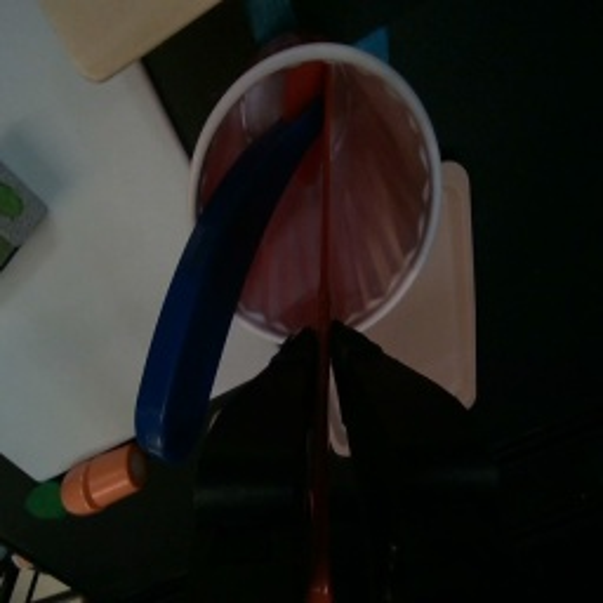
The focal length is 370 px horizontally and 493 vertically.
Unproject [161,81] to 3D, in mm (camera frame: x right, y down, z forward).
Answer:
(-87, -101, 223)

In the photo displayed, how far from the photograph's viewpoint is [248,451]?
0.243ft

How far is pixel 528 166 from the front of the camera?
0.902 ft

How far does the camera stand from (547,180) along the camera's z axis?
282 millimetres

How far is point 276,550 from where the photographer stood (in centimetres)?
6.9

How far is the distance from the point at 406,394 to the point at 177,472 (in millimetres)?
374

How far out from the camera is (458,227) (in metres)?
0.291

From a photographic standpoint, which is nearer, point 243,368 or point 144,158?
point 144,158

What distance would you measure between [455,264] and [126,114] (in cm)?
26.1

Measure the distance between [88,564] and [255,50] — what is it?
0.510 meters

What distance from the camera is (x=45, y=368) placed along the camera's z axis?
1.030ft

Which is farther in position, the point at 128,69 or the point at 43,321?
the point at 43,321

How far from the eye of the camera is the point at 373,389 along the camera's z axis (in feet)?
0.302

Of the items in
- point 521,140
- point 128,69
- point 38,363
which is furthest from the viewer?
point 38,363

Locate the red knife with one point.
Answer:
(326, 217)

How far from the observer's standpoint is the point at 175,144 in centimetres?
24.0

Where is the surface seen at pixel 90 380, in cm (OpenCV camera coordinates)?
(-19.0, 5.2, 32.6)

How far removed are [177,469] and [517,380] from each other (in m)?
0.371
